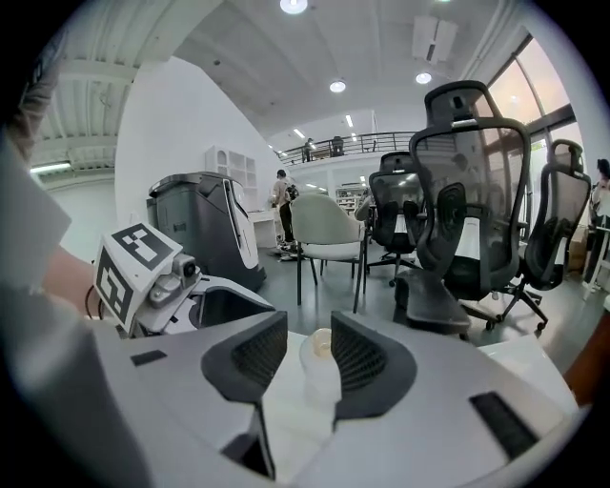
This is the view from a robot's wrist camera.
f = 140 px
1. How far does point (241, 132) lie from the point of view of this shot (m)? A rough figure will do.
2.33 metres
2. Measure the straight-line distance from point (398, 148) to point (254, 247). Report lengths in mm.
5597 millimetres
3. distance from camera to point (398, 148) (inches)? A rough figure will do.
155 inches
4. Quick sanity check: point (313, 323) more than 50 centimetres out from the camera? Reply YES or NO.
YES
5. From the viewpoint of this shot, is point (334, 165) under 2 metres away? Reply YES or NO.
NO
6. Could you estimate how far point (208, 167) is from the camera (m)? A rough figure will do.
1.83 metres
